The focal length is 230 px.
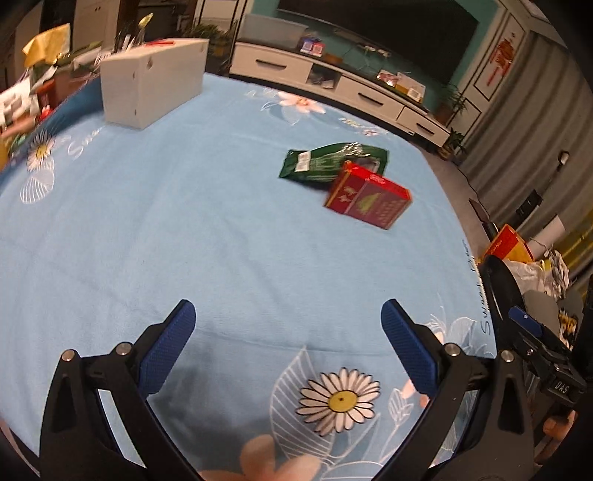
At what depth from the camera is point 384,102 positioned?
151.0cm

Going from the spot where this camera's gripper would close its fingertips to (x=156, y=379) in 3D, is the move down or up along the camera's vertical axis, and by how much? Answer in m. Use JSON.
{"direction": "down", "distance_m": 0.018}

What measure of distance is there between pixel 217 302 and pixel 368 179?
0.187 metres

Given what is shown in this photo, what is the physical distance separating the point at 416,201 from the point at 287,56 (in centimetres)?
159.7

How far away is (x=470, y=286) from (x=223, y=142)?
429 millimetres

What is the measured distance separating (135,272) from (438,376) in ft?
0.667

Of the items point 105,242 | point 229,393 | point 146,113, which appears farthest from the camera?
point 146,113

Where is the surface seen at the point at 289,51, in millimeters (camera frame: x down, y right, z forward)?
(-1363, 17, 1252)

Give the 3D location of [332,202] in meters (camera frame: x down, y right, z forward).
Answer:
(-0.040, 0.051, 0.254)

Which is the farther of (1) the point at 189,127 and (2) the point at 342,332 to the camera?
(1) the point at 189,127

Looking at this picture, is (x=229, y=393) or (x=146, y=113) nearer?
(x=229, y=393)

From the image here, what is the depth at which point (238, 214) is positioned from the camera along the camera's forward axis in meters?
0.220

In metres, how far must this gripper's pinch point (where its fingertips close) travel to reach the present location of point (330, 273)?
0.090

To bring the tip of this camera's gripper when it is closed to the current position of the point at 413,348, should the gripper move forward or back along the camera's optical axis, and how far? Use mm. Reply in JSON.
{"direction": "back", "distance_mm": 58}

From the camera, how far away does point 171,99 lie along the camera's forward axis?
0.932 ft

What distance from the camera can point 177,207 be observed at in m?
0.203

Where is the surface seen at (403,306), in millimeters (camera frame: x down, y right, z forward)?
(73, 123, 212)

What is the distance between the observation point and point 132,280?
150 mm

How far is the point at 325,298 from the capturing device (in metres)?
0.195

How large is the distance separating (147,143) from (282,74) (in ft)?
5.308

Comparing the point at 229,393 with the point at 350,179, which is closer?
the point at 229,393

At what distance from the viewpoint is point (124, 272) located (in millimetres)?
151

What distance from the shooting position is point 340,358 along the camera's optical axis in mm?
165

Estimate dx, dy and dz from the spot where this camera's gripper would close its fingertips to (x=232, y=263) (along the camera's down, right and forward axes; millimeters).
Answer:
(-13, -46, 58)

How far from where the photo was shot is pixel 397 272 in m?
0.237

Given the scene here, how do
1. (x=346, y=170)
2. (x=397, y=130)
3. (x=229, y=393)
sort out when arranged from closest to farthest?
(x=229, y=393) < (x=346, y=170) < (x=397, y=130)

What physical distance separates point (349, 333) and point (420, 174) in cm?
39.5
